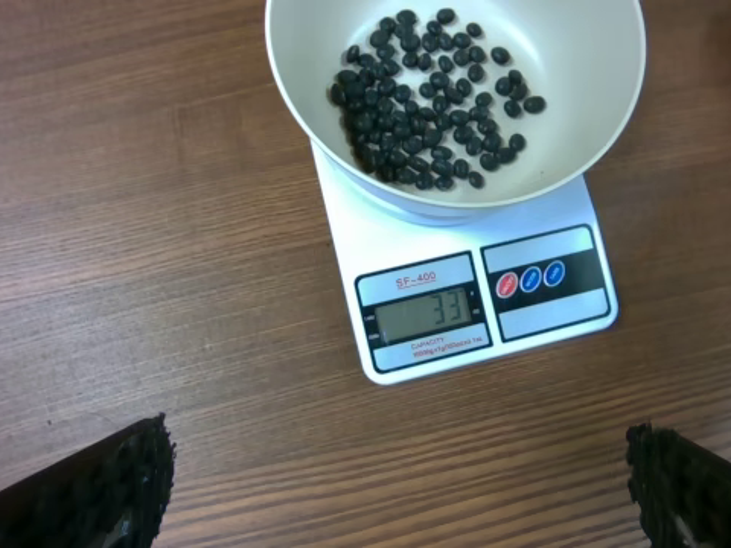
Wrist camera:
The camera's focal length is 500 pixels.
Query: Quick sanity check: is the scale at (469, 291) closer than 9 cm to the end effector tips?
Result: No
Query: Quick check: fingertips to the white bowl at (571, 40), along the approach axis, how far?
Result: 0.217 m
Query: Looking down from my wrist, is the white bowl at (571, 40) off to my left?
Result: No
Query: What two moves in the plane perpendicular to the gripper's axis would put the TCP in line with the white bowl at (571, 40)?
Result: Right: 0.084 m; up: 0.069 m
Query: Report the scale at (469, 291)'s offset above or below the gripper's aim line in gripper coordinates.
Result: Down: 0.059 m
